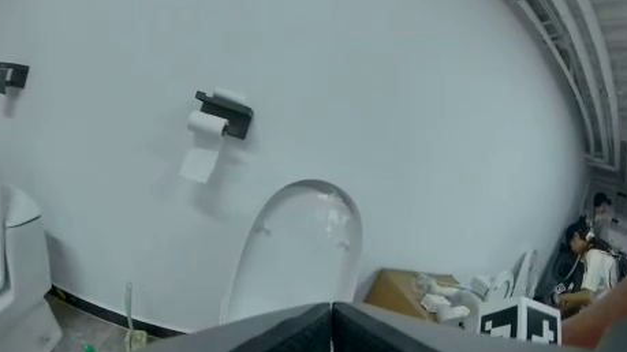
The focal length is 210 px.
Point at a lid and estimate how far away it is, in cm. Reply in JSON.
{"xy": [299, 239], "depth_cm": 58.4}
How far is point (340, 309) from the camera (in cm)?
9.9
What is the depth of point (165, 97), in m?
0.533
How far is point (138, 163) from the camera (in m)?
0.565
